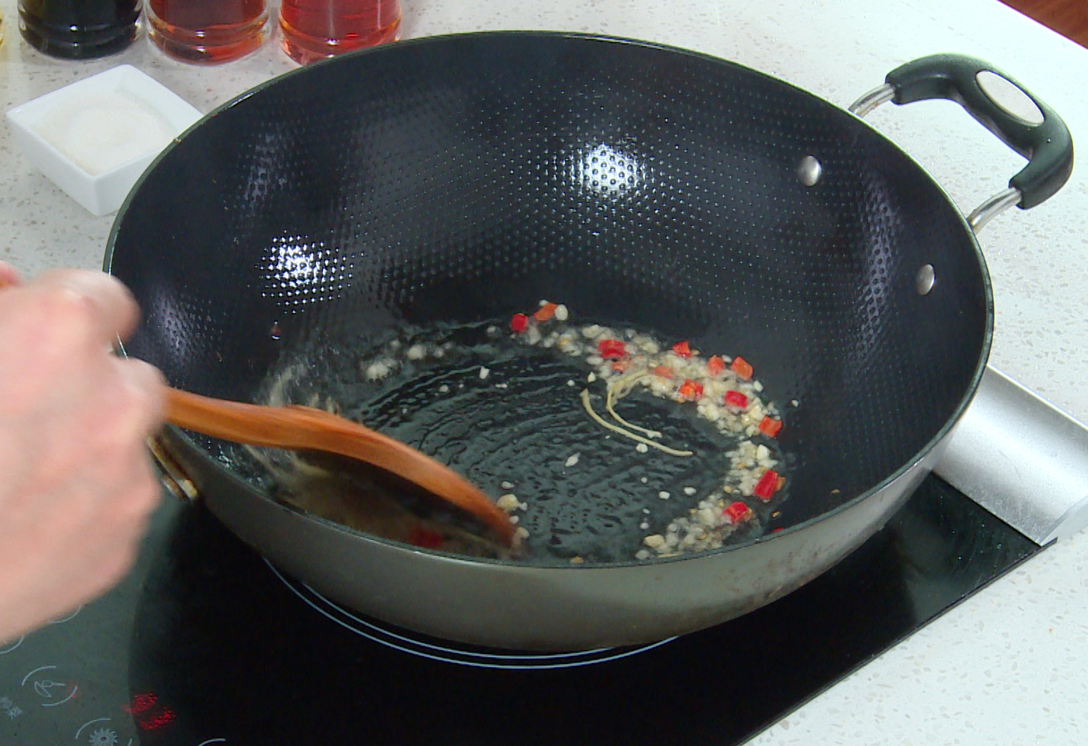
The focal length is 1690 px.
In reality, the wok handle at x=992, y=116 is 7.8 cm wide.
In the comparison between the black nonstick wok at x=595, y=241 and the wok handle at x=992, y=116, the closer to the camera is the wok handle.
distance from the black nonstick wok at x=595, y=241 to the wok handle at x=992, y=116 is roughly 18.6 cm
